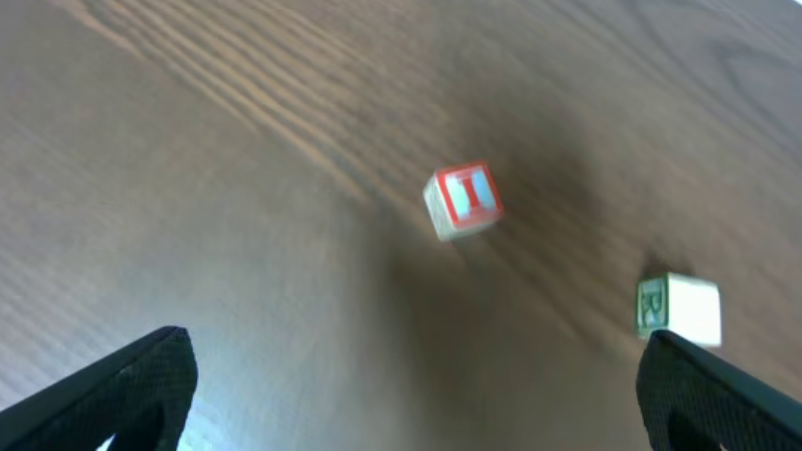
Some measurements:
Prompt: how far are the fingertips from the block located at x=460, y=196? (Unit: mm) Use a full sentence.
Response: Measured from the fingertips, the block located at x=460, y=196 is 159 mm away.

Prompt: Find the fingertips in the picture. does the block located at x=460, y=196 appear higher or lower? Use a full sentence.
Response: The block located at x=460, y=196 is higher in the picture.

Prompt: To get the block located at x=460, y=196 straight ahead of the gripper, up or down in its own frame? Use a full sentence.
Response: In gripper coordinates, the vertical direction toward the block located at x=460, y=196 is down.

